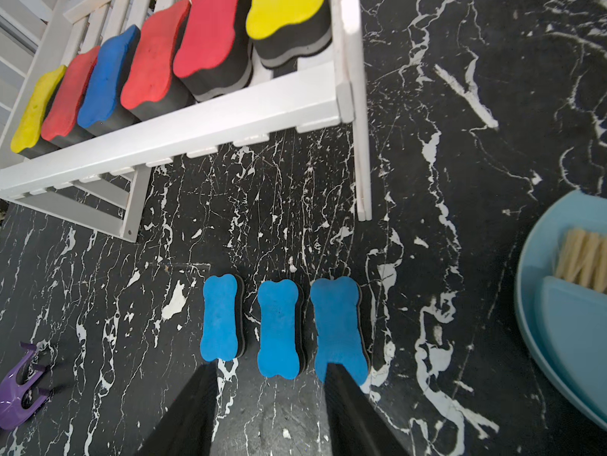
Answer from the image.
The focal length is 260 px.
Tell me the gap between the fingertips and the blue eraser seen at 278,295.
(1) 0.12 meters
(2) 0.06 meters
-> (1)
Still short of the yellow eraser seen at 25,138 after the jaws advance 0.061 meters straight ahead?
(1) Yes
(2) No
-> (1)
can u tell if the yellow eraser seen at 25,138 is left or right of gripper
(1) right
(2) left
-> (2)
